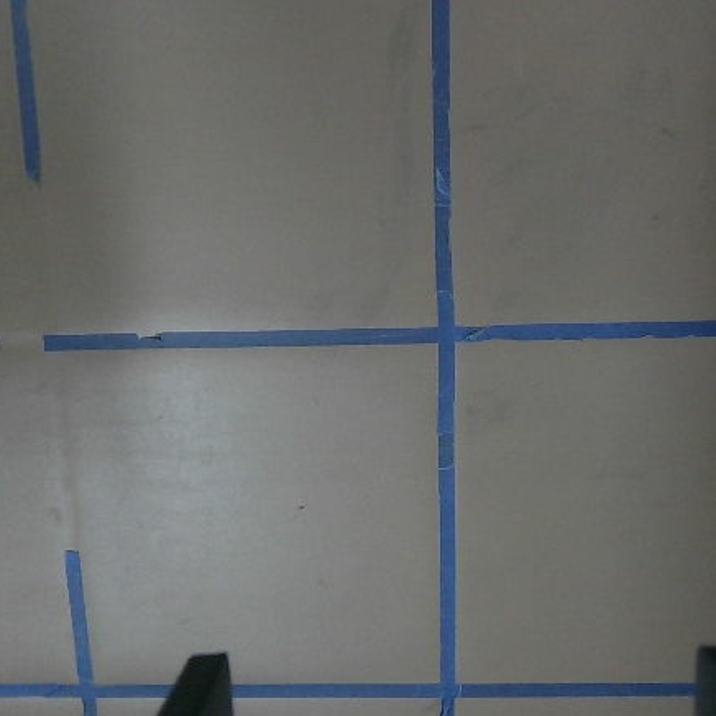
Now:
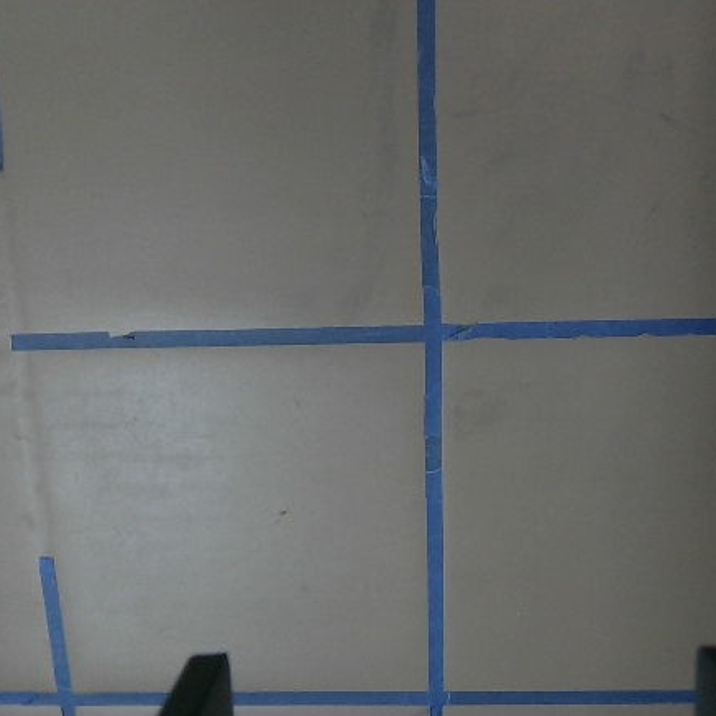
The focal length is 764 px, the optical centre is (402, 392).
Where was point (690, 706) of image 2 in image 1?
[691, 703]
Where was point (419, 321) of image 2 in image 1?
[433, 323]
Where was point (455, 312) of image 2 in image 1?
[468, 315]
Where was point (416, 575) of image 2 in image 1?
[429, 569]
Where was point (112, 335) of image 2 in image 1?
[140, 336]
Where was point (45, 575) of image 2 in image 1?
[70, 569]
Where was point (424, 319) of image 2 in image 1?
[438, 321]
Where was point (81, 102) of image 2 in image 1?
[115, 116]
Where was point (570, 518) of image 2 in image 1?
[578, 513]
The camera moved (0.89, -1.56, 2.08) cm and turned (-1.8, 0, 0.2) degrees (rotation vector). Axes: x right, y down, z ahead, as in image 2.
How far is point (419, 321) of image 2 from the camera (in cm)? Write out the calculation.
Match in image 1: (433, 323)
Lens distortion: small
With the camera's turn undone = (433, 323) rotated by (1.8, 0, -0.2) degrees = (433, 299)
Shift in y = 299 - 321 = -22 px
Pixels from centre = 299 - 392 = -93 px
Depth = (focal length × move down - pixels from centre × move ahead) / shift = (764 × (-1.56) - (-93) × 2.08) / (-22) = (-1191.84 - (-193.44)) / (-22) = -998.4 / (-22) = 45.4 cm
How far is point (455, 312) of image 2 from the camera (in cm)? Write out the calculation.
Match in image 1: (468, 315)
Lens distortion: small
With the camera's turn undone = (468, 315) rotated by (1.8, 0, -0.2) degrees = (468, 290)
Shift in y = 290 - 312 = -22 px
Pixels from centre = 290 - 392 = -102 px
Depth = (focal length × move down - pixels from centre × move ahead) / shift = (764 × (-1.56) - (-102) × 2.08) / (-22) = (-1191.84 - (-212.16)) / (-22) = -979.68 / (-22) = 44.5 cm
